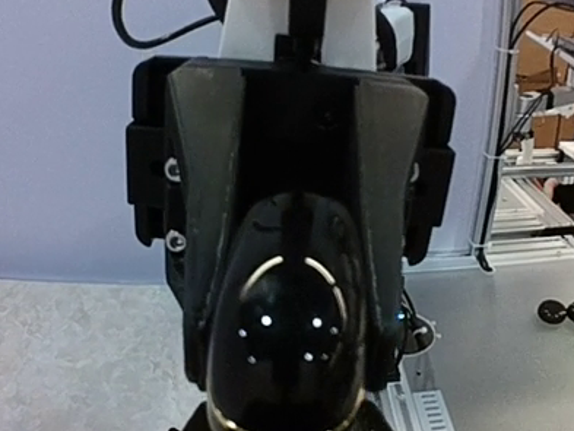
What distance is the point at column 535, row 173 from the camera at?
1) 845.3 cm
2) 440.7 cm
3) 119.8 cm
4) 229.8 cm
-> 3
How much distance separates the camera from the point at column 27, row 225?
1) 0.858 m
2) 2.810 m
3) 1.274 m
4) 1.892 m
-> 1
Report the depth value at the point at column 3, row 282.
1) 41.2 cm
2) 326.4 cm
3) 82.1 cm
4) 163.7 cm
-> 3
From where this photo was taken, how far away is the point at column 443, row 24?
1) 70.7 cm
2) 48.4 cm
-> 1
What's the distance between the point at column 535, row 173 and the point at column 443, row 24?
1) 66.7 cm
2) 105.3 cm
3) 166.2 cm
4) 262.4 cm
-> 1
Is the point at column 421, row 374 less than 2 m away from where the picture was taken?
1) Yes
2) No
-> 1
